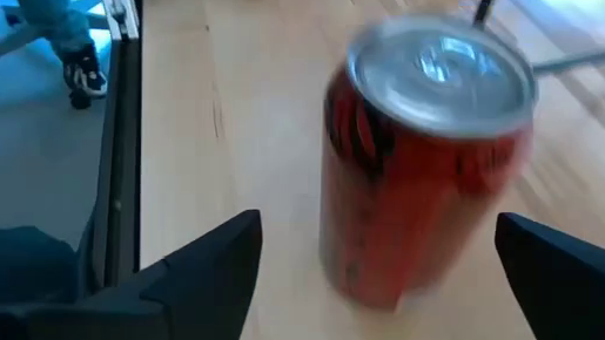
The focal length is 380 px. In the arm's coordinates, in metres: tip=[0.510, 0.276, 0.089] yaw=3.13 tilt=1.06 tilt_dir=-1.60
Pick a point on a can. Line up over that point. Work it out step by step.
Can: pixel (432, 94)
Spot straight below the gripper: (369, 323)
Error right in the image ~ 0.011 m
Error up in the image ~ 0.022 m
Image right, in the arm's axes = (cos(yaw), sin(yaw)) = (cos(3.13), sin(3.13)) = (-1.000, 0.012)
Image up, in the arm's axes = (-sin(yaw), cos(yaw)) = (-0.012, -1.000)
Move = error right * image right + error up * image up = 0.011 * (-1.000, 0.012) + 0.022 * (-0.012, -1.000) = (-0.011, -0.022) m
Goal = tip + move = (0.510, 0.276) + (-0.011, -0.022) = (0.499, 0.254) m
Length of the move = sqrt((-0.011)**2 + (-0.022)**2) = 0.025 m
Lined up before the move (within 0.02 m)? 0.025 >= 0.02, so no
